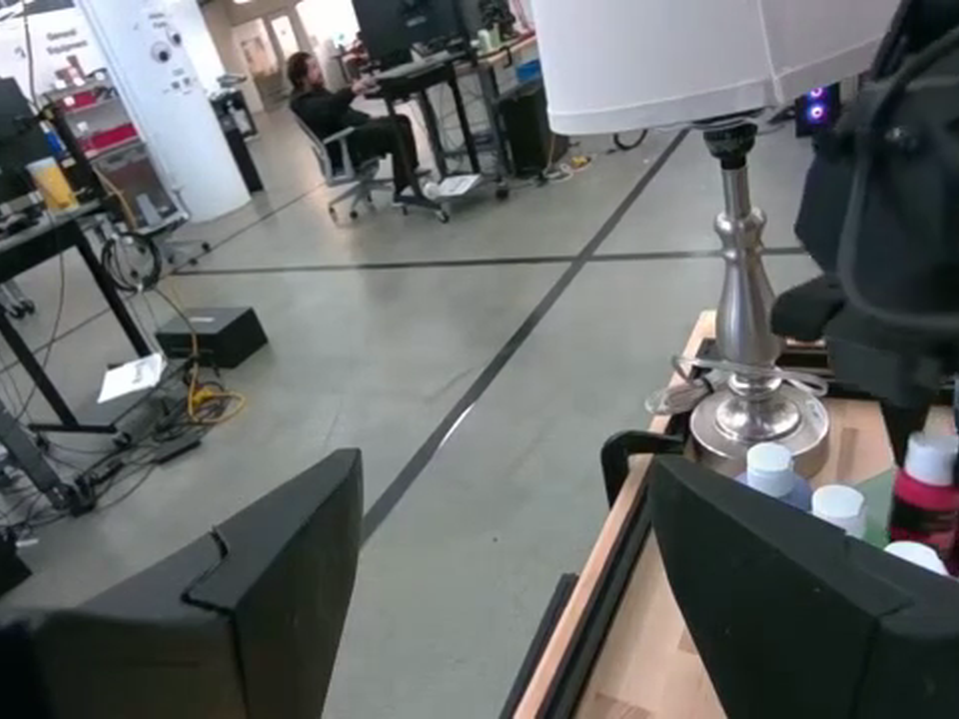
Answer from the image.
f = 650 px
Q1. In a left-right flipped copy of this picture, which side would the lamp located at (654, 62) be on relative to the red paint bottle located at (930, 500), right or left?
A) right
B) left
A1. A) right

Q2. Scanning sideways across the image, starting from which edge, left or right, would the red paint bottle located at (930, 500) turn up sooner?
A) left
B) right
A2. B) right

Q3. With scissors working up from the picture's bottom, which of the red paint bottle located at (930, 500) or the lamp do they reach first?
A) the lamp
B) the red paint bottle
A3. B) the red paint bottle

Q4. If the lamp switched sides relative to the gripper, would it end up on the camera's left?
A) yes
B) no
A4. A) yes

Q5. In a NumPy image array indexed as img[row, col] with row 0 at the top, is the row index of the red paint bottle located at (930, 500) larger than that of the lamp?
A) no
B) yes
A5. B) yes

